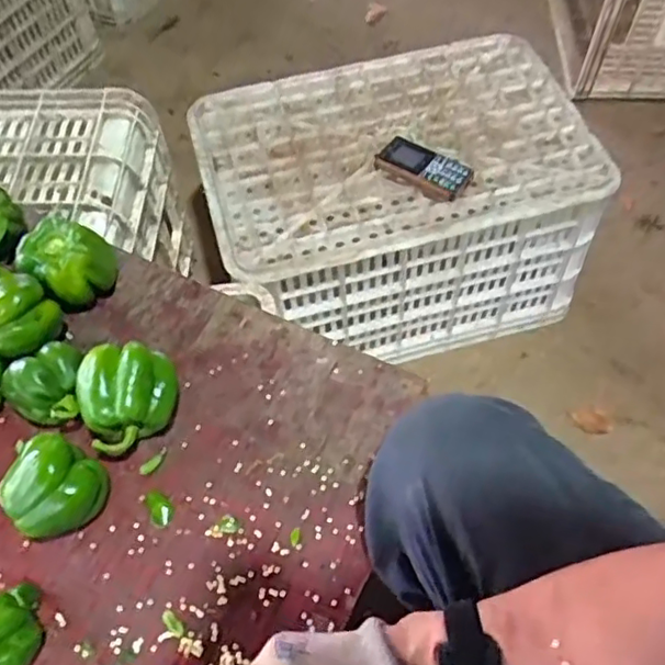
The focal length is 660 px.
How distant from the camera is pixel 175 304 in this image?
2.234 feet

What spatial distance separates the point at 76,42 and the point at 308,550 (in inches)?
49.74

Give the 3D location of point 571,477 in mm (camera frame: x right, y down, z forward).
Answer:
(165, 100, 446)

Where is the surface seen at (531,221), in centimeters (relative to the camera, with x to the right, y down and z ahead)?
(24.7, -13.8, 81.7)

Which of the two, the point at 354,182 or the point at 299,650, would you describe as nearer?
the point at 299,650

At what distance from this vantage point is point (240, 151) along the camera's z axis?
892 millimetres

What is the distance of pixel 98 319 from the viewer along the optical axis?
659 millimetres

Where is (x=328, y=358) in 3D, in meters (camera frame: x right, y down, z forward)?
(-0.003, 0.025, 0.641)

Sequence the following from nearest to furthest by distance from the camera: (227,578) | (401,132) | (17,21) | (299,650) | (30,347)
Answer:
(299,650)
(227,578)
(30,347)
(401,132)
(17,21)

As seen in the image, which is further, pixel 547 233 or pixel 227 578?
pixel 547 233

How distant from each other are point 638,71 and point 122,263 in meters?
0.984

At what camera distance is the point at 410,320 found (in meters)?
0.940

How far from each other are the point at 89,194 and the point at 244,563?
0.469 metres

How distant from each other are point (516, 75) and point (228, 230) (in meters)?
0.459

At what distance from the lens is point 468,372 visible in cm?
98.9

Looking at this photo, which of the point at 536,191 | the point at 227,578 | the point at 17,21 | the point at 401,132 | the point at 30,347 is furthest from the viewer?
the point at 17,21

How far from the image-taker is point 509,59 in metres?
0.943

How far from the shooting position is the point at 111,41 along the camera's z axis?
150.9cm

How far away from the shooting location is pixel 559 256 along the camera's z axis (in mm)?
895

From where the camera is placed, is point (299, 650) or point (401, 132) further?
point (401, 132)

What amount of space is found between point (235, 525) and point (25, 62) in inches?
43.79

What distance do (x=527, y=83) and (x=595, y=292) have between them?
31.9cm

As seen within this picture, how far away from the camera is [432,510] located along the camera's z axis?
1.497ft
